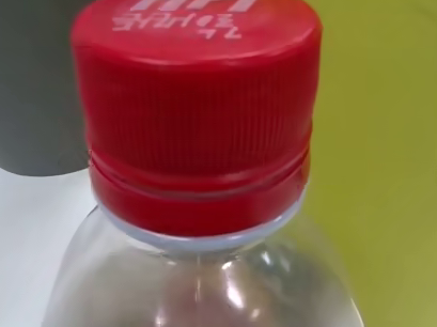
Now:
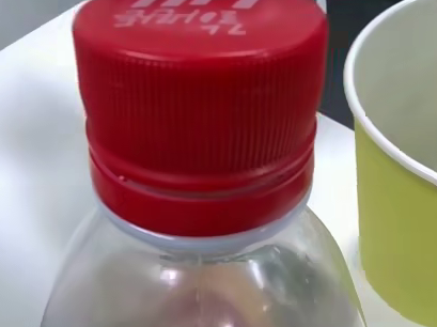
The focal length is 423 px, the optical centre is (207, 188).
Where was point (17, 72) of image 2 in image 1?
out of view
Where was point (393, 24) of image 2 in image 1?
out of view
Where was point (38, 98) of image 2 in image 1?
out of view
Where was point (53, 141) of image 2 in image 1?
out of view
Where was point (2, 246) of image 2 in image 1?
out of view
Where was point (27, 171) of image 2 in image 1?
out of view
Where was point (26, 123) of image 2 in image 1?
out of view
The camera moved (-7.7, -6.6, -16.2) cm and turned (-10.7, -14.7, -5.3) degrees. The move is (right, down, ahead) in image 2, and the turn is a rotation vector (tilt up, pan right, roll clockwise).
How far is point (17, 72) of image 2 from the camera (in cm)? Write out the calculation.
Same point in image 1: out of view, so can't triangulate
Estimated depth ~ 80.8 cm
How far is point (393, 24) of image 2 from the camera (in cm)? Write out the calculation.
Same point in image 1: out of view, so can't triangulate
Estimated depth ~ 30.3 cm
